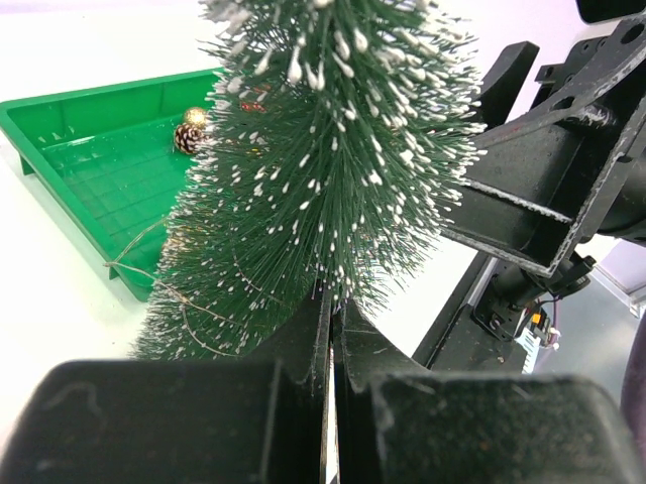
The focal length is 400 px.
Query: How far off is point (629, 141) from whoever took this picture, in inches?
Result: 5.9 in.
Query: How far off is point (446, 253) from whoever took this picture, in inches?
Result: 25.3 in.
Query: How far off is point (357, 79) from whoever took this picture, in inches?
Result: 3.8 in.
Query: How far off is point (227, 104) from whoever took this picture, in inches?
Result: 4.8 in.
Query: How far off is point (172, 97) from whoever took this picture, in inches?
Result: 20.5 in.
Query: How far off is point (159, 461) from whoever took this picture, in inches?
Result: 1.2 in.
